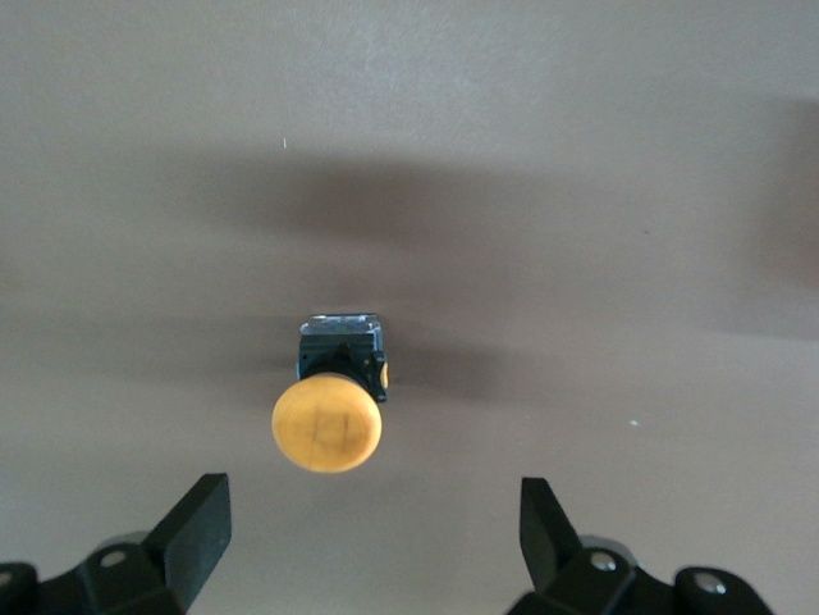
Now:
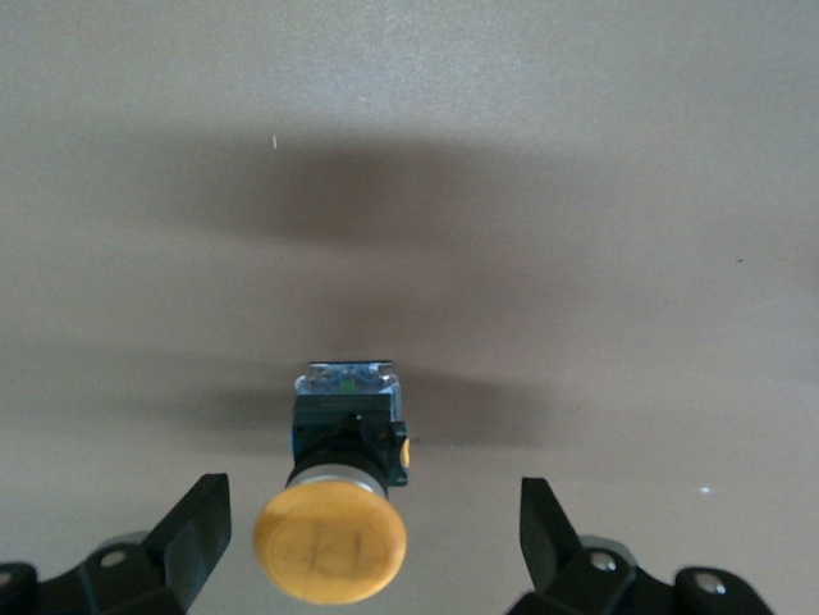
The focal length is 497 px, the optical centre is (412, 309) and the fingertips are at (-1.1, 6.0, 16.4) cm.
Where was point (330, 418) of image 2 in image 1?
[327, 349]
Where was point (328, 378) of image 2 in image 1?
[325, 325]
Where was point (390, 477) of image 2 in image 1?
[373, 393]
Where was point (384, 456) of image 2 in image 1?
[368, 377]
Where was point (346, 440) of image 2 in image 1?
[339, 360]
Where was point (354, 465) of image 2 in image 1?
[344, 373]
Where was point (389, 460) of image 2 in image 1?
[372, 381]
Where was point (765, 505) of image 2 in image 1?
[685, 436]
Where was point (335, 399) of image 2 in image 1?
[331, 337]
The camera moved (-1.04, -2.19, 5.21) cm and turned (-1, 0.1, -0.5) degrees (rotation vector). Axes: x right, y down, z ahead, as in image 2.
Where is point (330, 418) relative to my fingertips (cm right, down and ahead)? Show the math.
In image 1: (327, 349)
Lens distortion: small
With the camera's turn undone = (327, 349) rotated by (1, -0.1, 0.5) degrees = (326, 340)
Parallax in y = 340 - 418 = -78 px
Pixels from centre = 340 - 309 = 31 px
Depth = (focal length · move down - pixels from centre · move ahead) / parallax = (497 · (-2.19) - 31 · 5.21) / (-78) = (-1088.43 - 161.51) / (-78) = -1249.94 / (-78) = 16.0 cm
Right of the camera = (x - centre x) · depth / focal length = (330 - 412) · 16.0 / 497 = -2.6 cm
Down from the camera = (y - centre y) · depth / focal length = (418 - 309) · 16.0 / 497 = 3.5 cm
Offset = (right, down, depth) - fingertips = (-2.6, 3.5, 16.0) - (-1.1, 6.0, 16.4) = (-1.5, -2.5, -0.4) cm
Between the fingers? no
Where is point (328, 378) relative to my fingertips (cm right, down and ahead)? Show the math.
In image 1: (325, 325)
Lens distortion: small
With the camera's turn undone = (325, 325) rotated by (1, -0.1, 0.5) degrees = (324, 316)
Parallax in y = 316 - 378 = -62 px
Pixels from centre = 316 - 309 = 7 px
Depth = (focal length · move down - pixels from centre · move ahead) / parallax = (497 · (-2.19) - 7 · 5.21) / (-62) = (-1088.43 - 36.47) / (-62) = -1124.9 / (-62) = 18.1 cm
Right of the camera = (x - centre x) · depth / focal length = (328 - 412) · 18.1 / 497 = -3.1 cm
Down from the camera = (y - centre y) · depth / focal length = (378 - 309) · 18.1 / 497 = 2.5 cm
Offset = (right, down, depth) - fingertips = (-3.1, 2.5, 18.1) - (-1.1, 6.0, 16.4) = (-2.0, -3.5, 1.7) cm
Between the fingers? no
